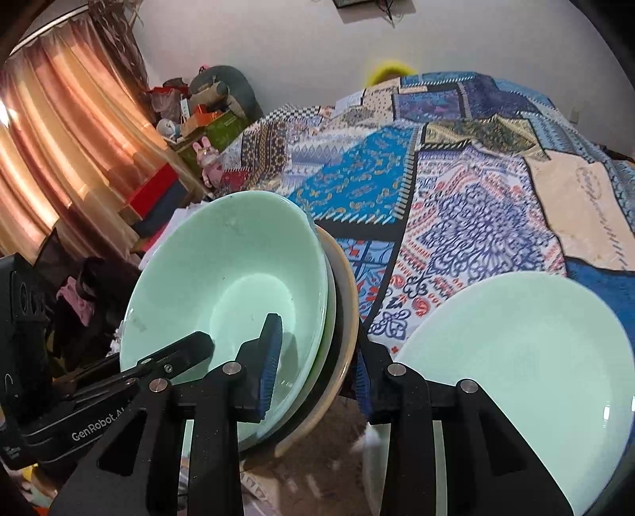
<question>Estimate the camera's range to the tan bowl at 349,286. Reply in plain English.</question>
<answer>The tan bowl at 349,286 has a depth from the camera of 108 mm.</answer>
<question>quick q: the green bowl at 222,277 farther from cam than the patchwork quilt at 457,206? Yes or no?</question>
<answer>no</answer>
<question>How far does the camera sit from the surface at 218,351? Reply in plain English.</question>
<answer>Relative to the camera, the surface at 218,351 sits at a depth of 149 mm.</answer>
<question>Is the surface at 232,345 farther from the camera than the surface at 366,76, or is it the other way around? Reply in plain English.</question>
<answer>In this photo, of the surface at 232,345 and the surface at 366,76, the more distant one is the surface at 366,76.</answer>
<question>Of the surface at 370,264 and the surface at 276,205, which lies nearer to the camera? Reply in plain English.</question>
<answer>Of the surface at 370,264 and the surface at 276,205, the shallower in depth is the surface at 276,205.</answer>
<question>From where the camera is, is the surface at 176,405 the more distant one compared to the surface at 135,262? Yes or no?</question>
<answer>no</answer>
